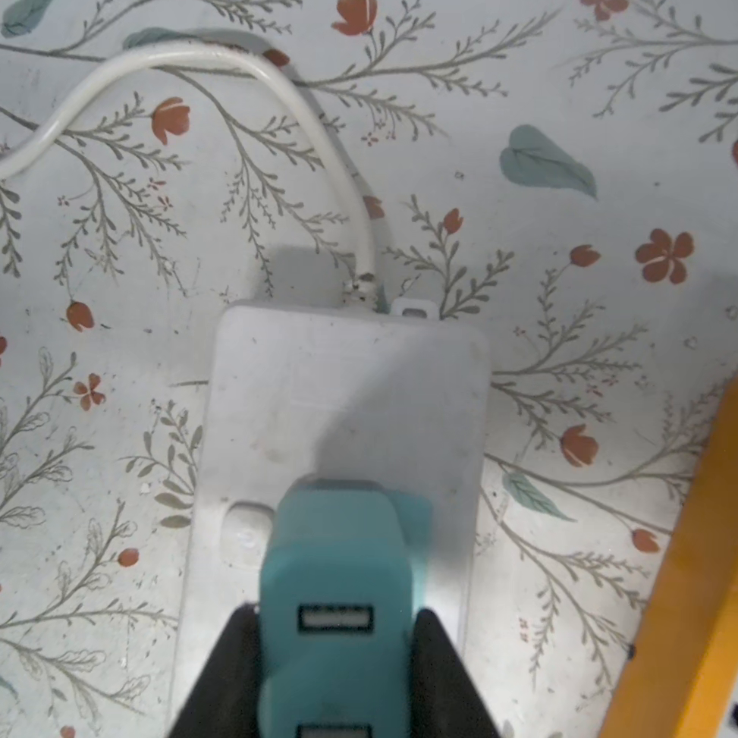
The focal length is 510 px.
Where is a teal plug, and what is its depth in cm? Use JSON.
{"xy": [336, 589], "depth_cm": 8.4}
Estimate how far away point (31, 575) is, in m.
0.183
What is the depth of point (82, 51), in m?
0.194
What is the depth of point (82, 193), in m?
0.190
